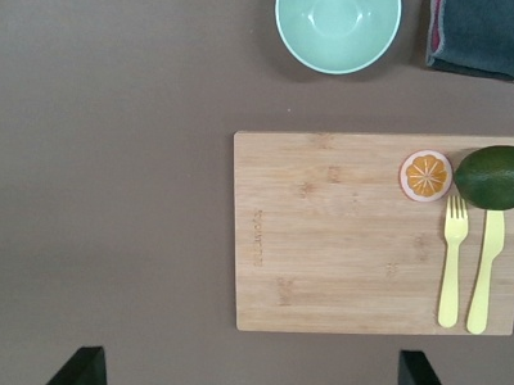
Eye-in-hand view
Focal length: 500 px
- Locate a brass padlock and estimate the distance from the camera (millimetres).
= brass padlock not found
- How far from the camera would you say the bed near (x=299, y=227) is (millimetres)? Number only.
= not found
- The cutting board near (x=325, y=244) is how far from the camera (millimetres)? Number only.
= 567
